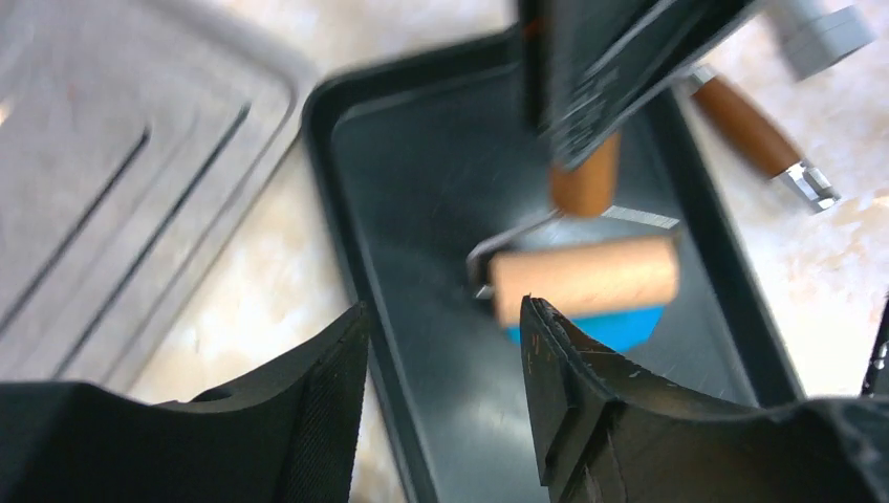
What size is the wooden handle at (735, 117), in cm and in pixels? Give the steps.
True size: about 7.7 cm
Edges: (703, 85), (786, 168)
Size in the image = sqrt((786 - 703)^2 + (168 - 85)^2) = 117 px
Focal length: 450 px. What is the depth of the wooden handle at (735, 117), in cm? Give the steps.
Depth = focal length * true size / size in the image = 450 * 7.7 / 117 = 29.6 cm
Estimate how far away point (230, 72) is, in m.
0.304
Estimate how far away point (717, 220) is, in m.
0.288
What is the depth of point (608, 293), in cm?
23.5
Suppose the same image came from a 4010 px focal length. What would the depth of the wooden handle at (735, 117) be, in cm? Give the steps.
Depth = focal length * true size / size in the image = 4010 * 7.7 / 117 = 263.9 cm
